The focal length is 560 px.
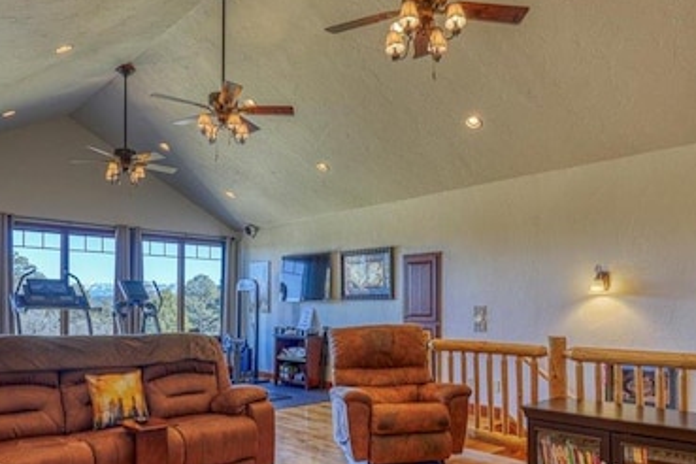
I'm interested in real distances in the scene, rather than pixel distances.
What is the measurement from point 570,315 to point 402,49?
4.06m

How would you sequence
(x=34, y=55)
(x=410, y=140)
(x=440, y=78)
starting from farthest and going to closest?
1. (x=410, y=140)
2. (x=440, y=78)
3. (x=34, y=55)

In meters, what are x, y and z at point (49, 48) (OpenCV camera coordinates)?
(-2.52, -1.53, 4.80)

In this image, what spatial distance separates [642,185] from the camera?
19.1 ft

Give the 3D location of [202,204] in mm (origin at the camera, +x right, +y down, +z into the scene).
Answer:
(-2660, -462, 10195)

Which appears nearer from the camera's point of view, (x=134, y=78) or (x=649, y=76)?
(x=649, y=76)

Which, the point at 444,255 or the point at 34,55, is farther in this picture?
the point at 444,255

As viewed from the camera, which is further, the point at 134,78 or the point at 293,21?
the point at 134,78

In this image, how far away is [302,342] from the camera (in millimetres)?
9099

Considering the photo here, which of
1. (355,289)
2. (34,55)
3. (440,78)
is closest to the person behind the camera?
(34,55)

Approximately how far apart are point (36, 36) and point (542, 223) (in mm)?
5297

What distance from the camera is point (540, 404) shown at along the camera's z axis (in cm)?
394

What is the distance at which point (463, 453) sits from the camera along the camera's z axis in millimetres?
4800

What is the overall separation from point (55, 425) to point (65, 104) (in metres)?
5.58

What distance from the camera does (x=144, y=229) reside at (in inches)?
374

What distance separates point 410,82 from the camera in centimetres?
587

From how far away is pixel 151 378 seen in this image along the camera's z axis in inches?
165

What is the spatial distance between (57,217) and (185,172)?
2101 mm

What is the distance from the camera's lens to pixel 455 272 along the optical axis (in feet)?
24.1

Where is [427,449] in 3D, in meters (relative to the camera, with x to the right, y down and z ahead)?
(0.63, 1.76, 4.34)

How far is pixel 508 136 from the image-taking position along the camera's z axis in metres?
6.22

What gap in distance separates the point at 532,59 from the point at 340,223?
173 inches

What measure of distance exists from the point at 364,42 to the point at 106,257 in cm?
593
